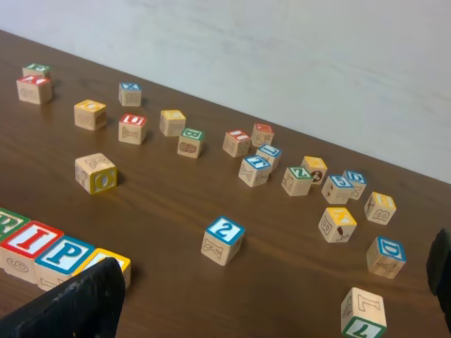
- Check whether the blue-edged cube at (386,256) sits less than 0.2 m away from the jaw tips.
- No.
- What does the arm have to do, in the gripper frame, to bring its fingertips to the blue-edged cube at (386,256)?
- Right 0.125 m, down 0.153 m, forward 0.188 m.
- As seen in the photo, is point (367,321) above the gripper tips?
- No.
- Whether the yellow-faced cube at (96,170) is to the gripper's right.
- No.
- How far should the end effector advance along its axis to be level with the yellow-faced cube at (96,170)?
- About 0.214 m.
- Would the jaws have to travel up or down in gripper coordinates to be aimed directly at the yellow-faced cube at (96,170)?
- Down.
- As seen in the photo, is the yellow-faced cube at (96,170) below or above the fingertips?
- Above.
